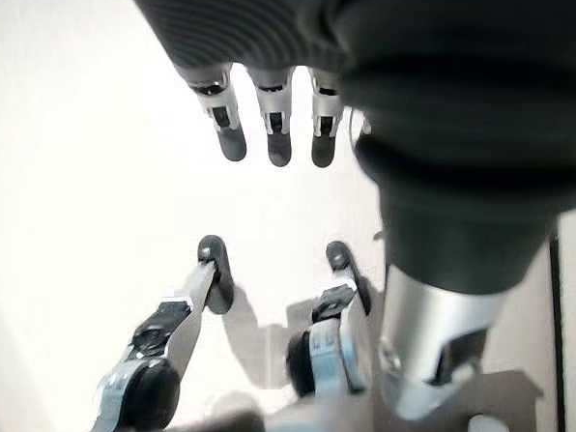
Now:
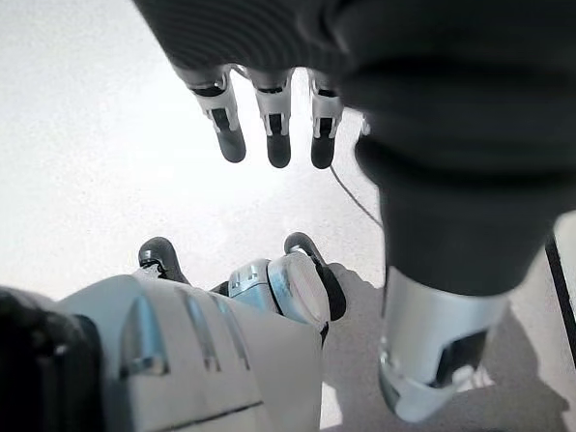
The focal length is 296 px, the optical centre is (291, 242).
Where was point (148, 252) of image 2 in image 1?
[206, 250]
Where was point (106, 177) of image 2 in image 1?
[165, 178]
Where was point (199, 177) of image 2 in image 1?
[253, 185]
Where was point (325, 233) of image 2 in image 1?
[363, 245]
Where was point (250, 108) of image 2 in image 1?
[305, 125]
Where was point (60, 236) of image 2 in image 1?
[119, 228]
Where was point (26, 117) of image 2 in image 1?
[85, 112]
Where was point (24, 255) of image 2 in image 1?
[84, 243]
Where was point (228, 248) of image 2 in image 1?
[275, 251]
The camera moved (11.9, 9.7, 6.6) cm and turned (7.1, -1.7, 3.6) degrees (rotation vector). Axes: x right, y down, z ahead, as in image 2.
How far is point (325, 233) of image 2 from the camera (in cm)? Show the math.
Same point in image 1: (363, 245)
Lens distortion: small
With the camera's turn undone = (363, 245) rotated by (-7.1, 1.7, -3.6) degrees = (374, 277)
Parallax in x = 374 - 325 = 49 px
Pixels from centre = 374 - 291 = 83 px
Depth = (focal length * move right - pixels from centre * move ahead) / parallax = (296 * 11.9 - 83 * 6.6) / 49 = (3522.4 - 547.8) / 49 = 2974.6 / 49 = 60.7 cm
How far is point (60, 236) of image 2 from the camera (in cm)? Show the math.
Same point in image 1: (119, 228)
Lens distortion: too large to triangulate
Estimated depth ~ 67.7 cm
